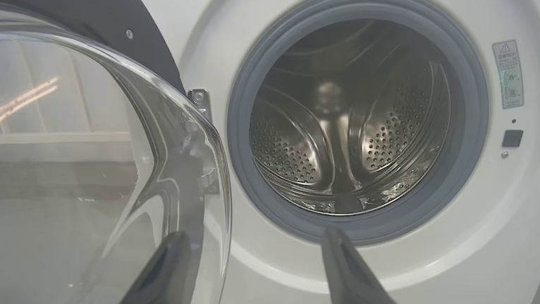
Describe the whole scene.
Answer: A white front-loading machine stands with its clear round door swung open to the left, showing an empty, shiny metal drum with small holes inside a grey rim. Two dark gripper fingers reach in from the bottom edge, and a small label is stuck on the machine's front at the upper right.
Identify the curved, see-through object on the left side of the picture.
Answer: It is the open, transparent door of a front-loading washing machine.
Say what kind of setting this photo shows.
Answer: It is a close-up view of the front of a white laundry machine, with little of the room around it visible.
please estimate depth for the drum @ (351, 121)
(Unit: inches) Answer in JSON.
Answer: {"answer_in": 19.2}
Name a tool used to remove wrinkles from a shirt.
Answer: An iron
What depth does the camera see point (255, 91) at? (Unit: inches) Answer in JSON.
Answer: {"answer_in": 16.8}
